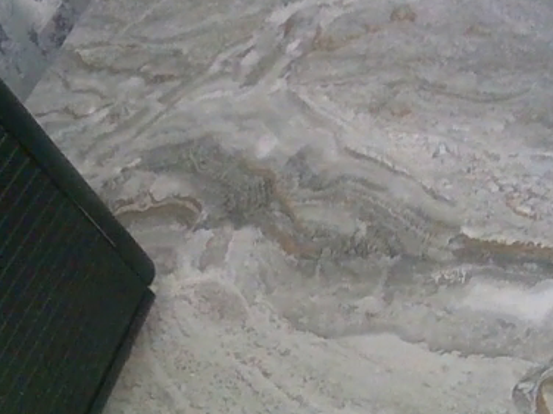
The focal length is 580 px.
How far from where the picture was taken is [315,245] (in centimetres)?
24.1

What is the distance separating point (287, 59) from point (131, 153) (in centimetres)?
10.0

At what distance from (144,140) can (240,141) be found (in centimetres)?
5.8

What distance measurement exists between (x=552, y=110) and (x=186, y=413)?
196mm

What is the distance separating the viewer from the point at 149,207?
281 mm

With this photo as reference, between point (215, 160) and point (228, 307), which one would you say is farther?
point (215, 160)

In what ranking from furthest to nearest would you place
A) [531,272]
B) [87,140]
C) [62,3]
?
[62,3]
[87,140]
[531,272]

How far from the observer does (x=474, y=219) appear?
0.749ft

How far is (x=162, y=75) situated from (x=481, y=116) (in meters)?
0.185

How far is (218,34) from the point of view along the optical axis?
35.6cm

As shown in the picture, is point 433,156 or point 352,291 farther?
point 433,156

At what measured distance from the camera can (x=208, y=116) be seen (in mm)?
311

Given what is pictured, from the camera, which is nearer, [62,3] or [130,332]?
[130,332]

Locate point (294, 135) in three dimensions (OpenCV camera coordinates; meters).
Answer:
(0.009, -0.035, 0.284)

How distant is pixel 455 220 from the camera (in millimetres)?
231

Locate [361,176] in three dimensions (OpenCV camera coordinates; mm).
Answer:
(37, -13, 257)

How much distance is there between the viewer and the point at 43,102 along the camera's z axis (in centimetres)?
36.6

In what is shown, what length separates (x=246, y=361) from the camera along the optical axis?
21.7cm

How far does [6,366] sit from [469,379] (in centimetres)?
14.7

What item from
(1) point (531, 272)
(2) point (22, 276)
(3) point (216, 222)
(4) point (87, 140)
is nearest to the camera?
(2) point (22, 276)

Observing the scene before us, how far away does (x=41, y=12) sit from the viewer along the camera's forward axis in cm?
44.8

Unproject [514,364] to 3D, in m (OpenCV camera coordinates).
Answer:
(0.078, 0.052, 0.191)
